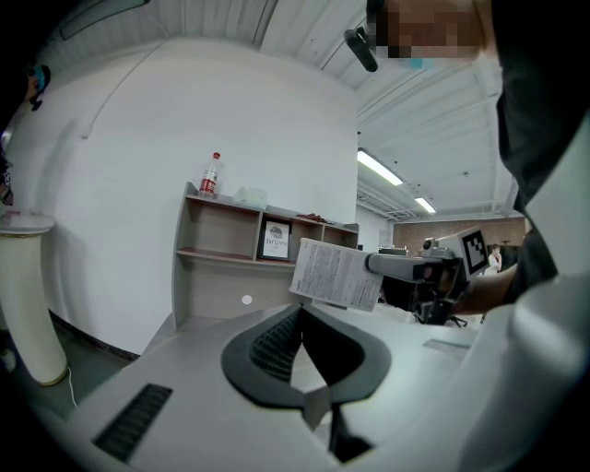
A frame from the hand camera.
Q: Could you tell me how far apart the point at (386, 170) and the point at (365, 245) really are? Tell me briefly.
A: Looks like 2.81 m.
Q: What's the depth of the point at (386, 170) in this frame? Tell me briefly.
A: About 1.76 m.
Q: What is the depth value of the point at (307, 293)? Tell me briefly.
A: Approximately 0.20 m.
